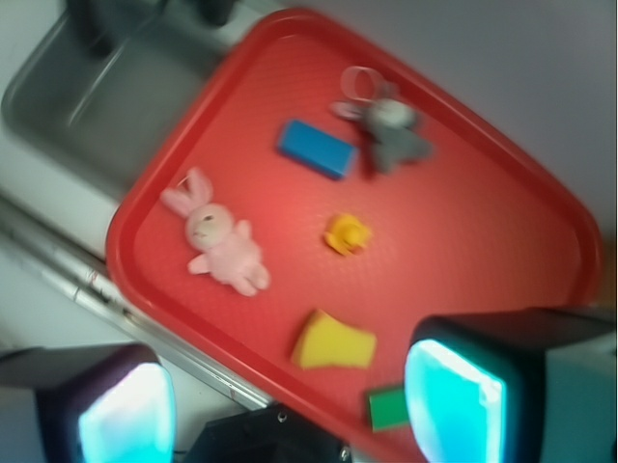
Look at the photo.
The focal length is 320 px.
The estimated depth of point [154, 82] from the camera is 27.5 centimetres.
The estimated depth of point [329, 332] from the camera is 23.4 centimetres.
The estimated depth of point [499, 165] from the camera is 29.1 centimetres.
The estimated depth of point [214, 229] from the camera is 23.0 centimetres.
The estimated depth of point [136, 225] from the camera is 25.0 centimetres.
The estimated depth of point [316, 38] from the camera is 28.1 centimetres.
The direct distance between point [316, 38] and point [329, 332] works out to 25.5 centimetres.
